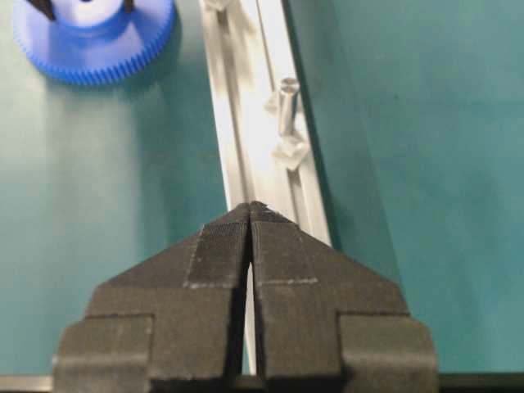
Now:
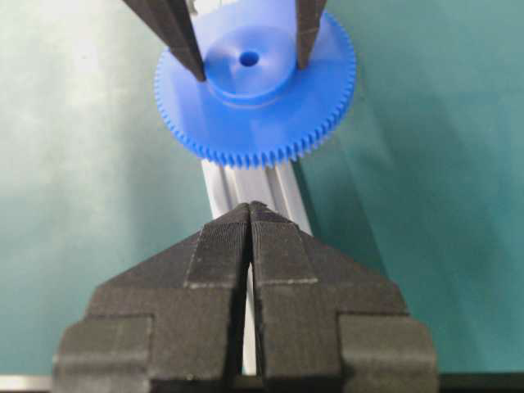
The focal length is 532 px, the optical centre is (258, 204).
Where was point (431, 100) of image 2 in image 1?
[469, 105]
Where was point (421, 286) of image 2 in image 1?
[439, 311]
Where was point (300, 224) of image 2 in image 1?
[320, 237]
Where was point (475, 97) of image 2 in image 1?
[517, 106]
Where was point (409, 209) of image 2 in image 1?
[435, 226]
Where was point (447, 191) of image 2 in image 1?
[476, 210]
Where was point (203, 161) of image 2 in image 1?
[221, 156]
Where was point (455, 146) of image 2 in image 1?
[490, 161]
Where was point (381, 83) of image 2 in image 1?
[417, 81]
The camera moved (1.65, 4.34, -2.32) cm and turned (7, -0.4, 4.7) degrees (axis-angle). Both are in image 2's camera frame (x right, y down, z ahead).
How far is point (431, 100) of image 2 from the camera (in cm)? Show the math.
Same point in image 1: (469, 105)
Lens distortion: small
Corrected for the turn = (469, 105) rotated by (-7, 0.4, -4.7) degrees = (464, 154)
Shift in y = 154 - 100 = 54 px
Pixels from centre = 154 - 204 = -50 px
Depth = (focal length × move down - pixels from centre × move ahead) / shift = (532 × 4.34 - (-50) × (-2.32)) / 54 = (2308.88 - 116) / 54 = 2192.88 / 54 = 40.6 cm
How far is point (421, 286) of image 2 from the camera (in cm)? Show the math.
Same point in image 1: (439, 311)
Lens distortion: small
Corrected for the turn = (439, 311) rotated by (-7, 0.4, -4.7) degrees = (460, 365)
Shift in y = 365 - 286 = 79 px
Pixels from centre = 365 - 204 = 161 px
Depth = (focal length × move down - pixels from centre × move ahead) / shift = (532 × 4.34 - 161 × (-2.32)) / 79 = (2308.88 - (-373.52)) / 79 = 2682.4 / 79 = 34.0 cm
